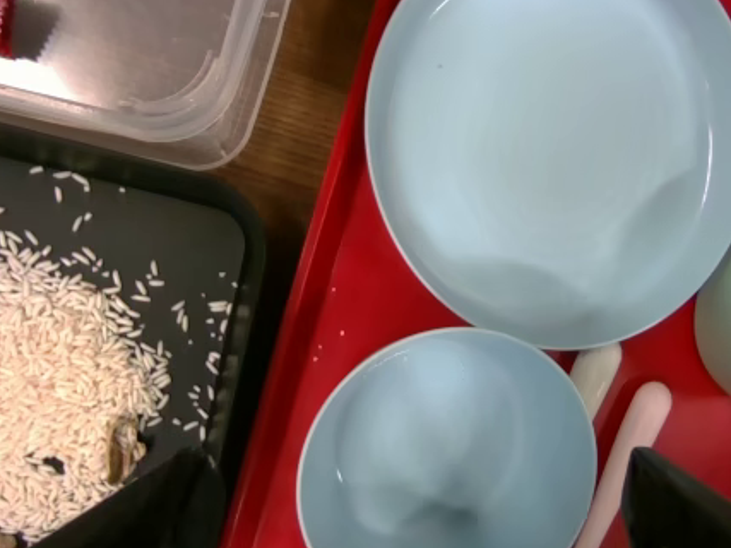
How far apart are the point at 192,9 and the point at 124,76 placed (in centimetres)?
3.8

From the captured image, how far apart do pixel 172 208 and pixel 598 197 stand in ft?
0.620

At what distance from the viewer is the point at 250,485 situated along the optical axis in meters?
0.242

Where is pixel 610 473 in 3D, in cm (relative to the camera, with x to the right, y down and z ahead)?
(12.3, 10.0, 26.5)

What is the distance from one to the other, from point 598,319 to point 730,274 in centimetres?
6.2

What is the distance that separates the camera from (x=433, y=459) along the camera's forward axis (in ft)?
0.834

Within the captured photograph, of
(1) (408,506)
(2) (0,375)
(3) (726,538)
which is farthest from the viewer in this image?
(1) (408,506)

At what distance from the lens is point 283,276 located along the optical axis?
24.2 centimetres

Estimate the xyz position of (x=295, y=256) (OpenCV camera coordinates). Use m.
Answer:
(-0.029, -0.008, 0.243)

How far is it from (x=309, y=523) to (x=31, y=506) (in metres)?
0.116

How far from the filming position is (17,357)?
0.225m

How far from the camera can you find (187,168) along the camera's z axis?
23.1 cm

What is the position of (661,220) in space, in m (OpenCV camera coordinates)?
(0.144, -0.026, 0.257)

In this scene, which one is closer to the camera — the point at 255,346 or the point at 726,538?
the point at 726,538

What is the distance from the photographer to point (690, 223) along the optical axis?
0.835 feet

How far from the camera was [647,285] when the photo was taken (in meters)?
0.256

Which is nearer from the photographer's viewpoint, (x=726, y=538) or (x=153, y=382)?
(x=726, y=538)

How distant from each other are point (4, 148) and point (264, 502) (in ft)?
0.571

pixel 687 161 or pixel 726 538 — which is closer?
pixel 726 538

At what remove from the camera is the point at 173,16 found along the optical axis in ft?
0.745

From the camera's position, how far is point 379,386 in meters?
0.245

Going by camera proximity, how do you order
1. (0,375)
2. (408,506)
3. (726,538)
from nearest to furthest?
(726,538), (0,375), (408,506)

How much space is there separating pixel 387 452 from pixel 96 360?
127 millimetres
